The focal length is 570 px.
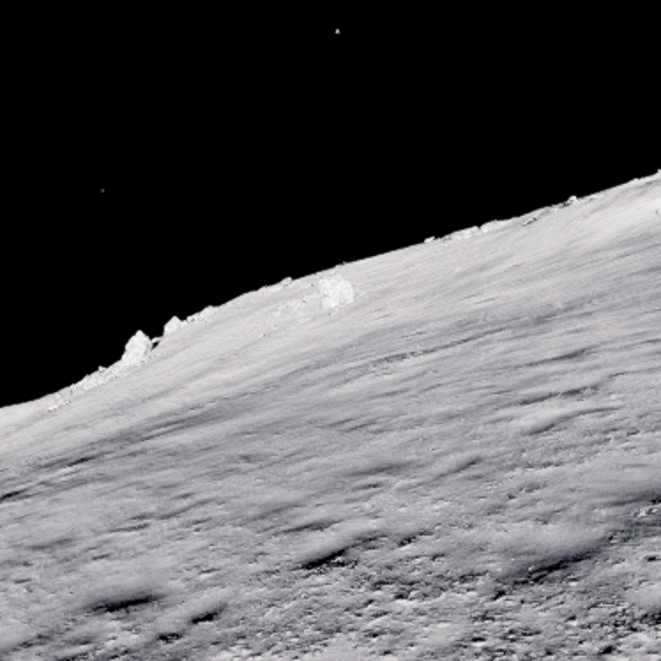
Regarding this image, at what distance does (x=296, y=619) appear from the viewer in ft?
15.6

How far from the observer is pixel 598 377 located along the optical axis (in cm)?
1058

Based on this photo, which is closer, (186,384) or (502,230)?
(186,384)

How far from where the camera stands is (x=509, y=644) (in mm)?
3825

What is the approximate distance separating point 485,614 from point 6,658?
4.79 metres

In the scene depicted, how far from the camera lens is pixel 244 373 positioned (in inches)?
1261

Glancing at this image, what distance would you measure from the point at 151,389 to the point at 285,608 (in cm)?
3687

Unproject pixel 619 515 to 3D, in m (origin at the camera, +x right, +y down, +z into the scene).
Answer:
(2.51, 1.67, 5.34)

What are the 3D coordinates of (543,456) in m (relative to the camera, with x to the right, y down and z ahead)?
(2.57, 1.60, 7.36)

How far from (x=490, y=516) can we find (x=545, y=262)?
97.7 ft

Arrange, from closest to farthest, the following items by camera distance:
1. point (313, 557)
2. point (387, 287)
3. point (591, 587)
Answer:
1. point (591, 587)
2. point (313, 557)
3. point (387, 287)

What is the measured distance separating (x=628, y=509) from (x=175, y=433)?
50.7 ft

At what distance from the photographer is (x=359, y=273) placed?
53135mm

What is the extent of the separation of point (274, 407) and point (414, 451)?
9248 mm

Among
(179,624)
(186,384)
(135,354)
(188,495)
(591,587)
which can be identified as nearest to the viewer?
(591,587)

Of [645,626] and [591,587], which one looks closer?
[645,626]

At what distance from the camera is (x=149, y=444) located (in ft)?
59.1

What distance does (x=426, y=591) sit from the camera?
475 centimetres

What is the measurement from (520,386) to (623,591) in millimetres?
7491

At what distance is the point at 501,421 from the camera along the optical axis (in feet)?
31.1

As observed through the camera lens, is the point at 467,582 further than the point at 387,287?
No

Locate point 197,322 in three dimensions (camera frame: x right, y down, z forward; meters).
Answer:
(-14.83, -0.70, 60.65)

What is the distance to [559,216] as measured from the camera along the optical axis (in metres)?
41.9
